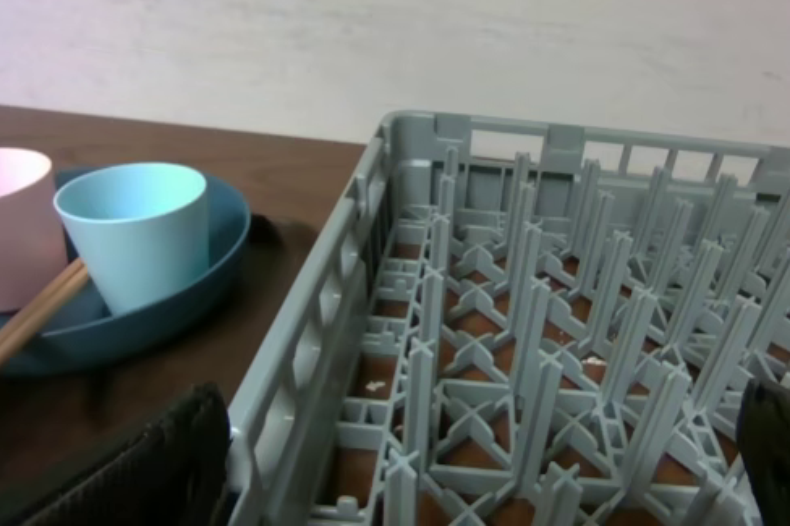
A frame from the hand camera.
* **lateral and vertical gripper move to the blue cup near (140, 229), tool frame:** 178 mm to the left, 43 mm down
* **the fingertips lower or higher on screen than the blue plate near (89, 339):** lower
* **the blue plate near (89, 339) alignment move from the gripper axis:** 197 mm to the left, 90 mm down
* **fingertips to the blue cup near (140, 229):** 257 mm
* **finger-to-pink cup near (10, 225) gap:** 326 mm
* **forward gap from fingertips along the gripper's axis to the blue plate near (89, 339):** 148 mm
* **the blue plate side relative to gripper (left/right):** left
